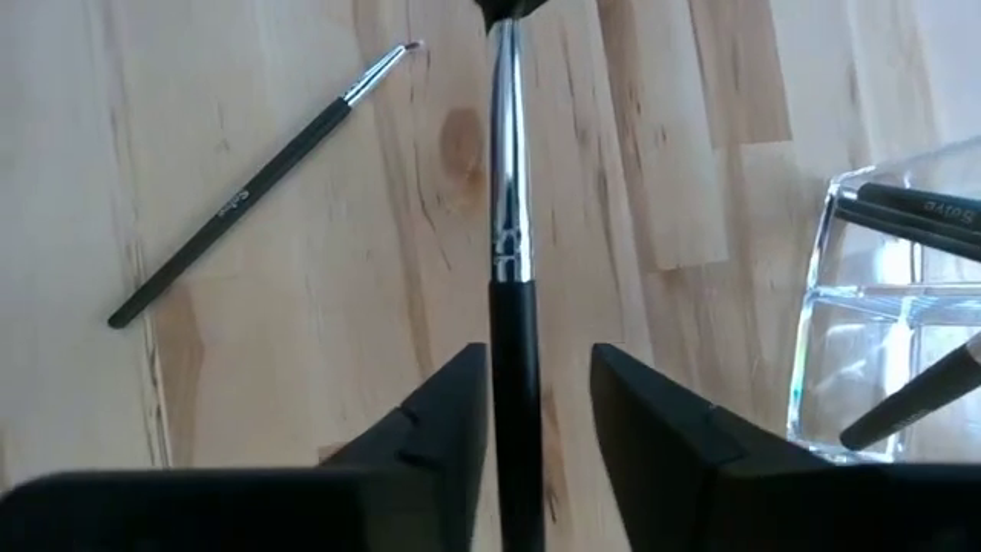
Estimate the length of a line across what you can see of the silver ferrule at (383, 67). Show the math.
True span ~ 3.3 cm
Opposite edges: (345, 102), (410, 43)
Span in pixels = sqrt((410 - 345)**2 + (102 - 43)**2) = 88 px
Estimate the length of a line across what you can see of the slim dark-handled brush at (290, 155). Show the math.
True span ~ 13.7 cm
Opposite edges: (112, 326), (406, 44)
Span in pixels = sqrt((406 - 112)**2 + (326 - 44)**2) = 407 px
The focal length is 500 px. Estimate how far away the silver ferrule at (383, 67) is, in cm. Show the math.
Distance from the camera = focal length * true span / span in pixels = 500 * 3.3 / 88 = 18.8 cm
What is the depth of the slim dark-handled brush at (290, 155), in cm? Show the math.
Distance from the camera = focal length * true span / span in pixels = 500 * 13.7 / 407 = 16.8 cm
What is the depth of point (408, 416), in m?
0.071
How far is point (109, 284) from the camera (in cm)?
15.6
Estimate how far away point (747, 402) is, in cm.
21.3
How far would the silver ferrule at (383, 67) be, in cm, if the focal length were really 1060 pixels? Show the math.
Distance from the camera = focal length * true span / span in pixels = 1060 * 3.3 / 88 = 39.8 cm
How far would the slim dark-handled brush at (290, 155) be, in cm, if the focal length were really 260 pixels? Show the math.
Distance from the camera = focal length * true span / span in pixels = 260 * 13.7 / 407 = 8.8 cm
